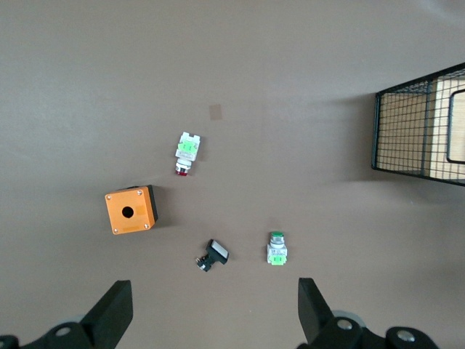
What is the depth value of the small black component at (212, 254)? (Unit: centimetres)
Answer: 56.8 centimetres.
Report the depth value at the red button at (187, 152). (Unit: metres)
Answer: 0.545 metres.
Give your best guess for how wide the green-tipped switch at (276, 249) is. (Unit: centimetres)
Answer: 4.0 centimetres.
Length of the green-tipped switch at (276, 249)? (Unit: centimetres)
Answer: 6.8 centimetres.
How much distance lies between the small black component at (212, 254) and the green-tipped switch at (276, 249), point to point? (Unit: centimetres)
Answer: 13.1 centimetres.
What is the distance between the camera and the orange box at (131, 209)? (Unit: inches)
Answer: 20.9 inches.
